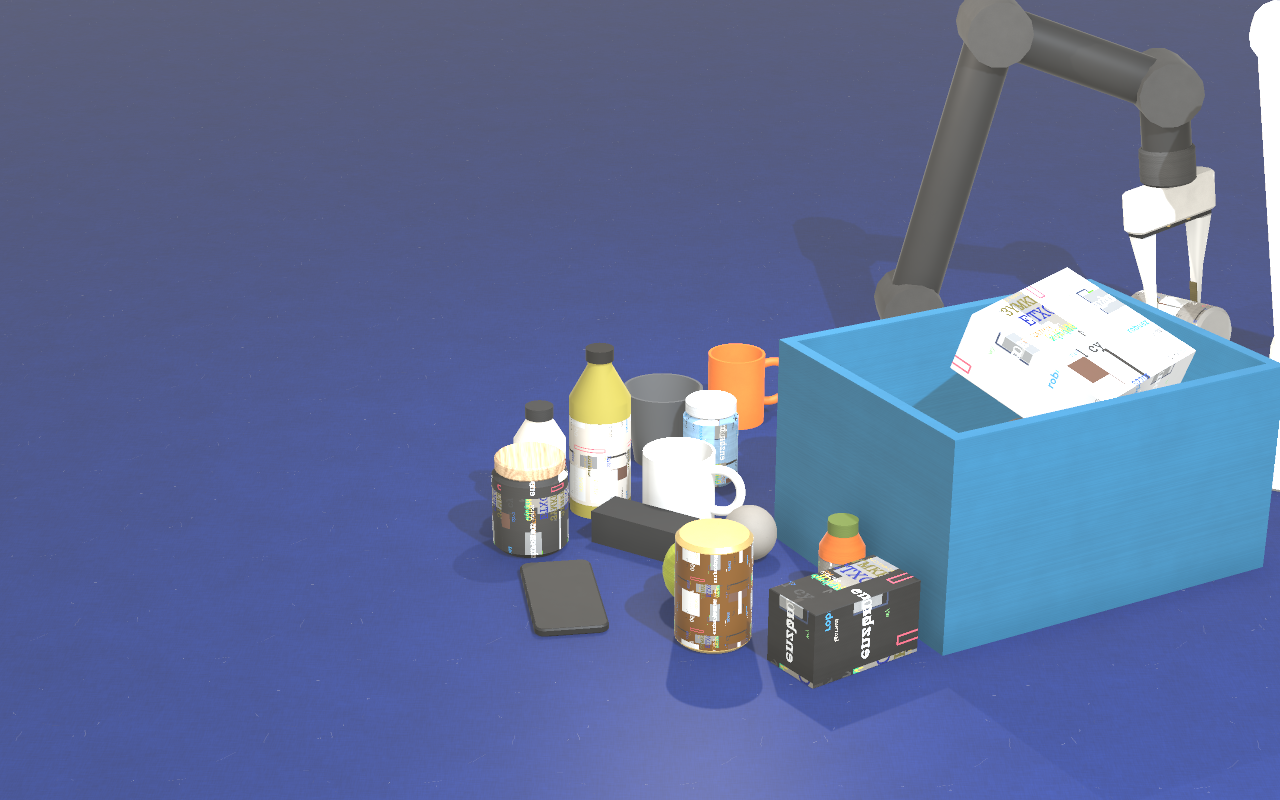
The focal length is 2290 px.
Distance of the bottle seen at (599, 434) relative to the can seen at (713, 585)? (Unit: meters) Digits only.
Answer: 0.32
From this vantage point, how far off is the can seen at (713, 585)? (Unit: meters) Digits only.
Answer: 2.13
Estimate depth: the box seen at (1066, 348). (Unit: meters) Digits only.
Answer: 2.24
From the camera's point of view, is the surface at (997, 413) or the surface at (497, 722) farther away?
Answer: surface at (997, 413)
Tell me the distance from the viewpoint to the block seen at (636, 527). (Unit: meters) Digits only.
Answer: 2.35
How far from the camera would you say the bottle seen at (599, 434) is? (Unit: meters) Digits only.
Answer: 2.40
How far is the surface at (800, 421) from me, looking through this camera? (Unit: meters) Digits only.
Answer: 2.31
